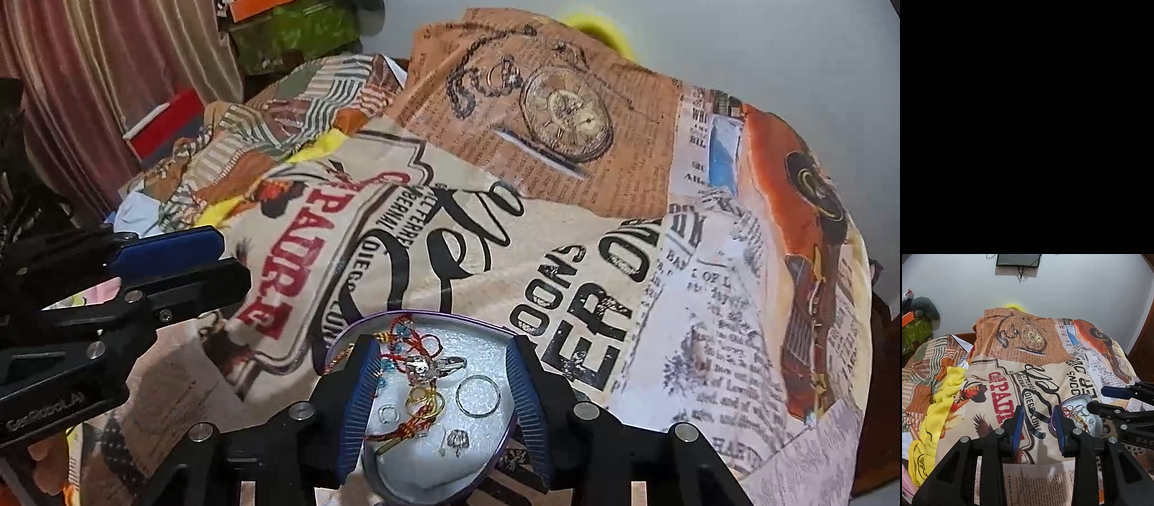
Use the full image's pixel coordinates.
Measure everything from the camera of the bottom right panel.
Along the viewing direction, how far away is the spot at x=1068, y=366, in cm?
34.9cm
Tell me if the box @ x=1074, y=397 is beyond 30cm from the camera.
no
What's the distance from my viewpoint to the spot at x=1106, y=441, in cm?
6.2cm
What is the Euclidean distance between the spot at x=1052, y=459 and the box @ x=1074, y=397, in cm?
12.3cm
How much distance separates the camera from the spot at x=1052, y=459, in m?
0.162m
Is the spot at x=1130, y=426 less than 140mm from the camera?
yes
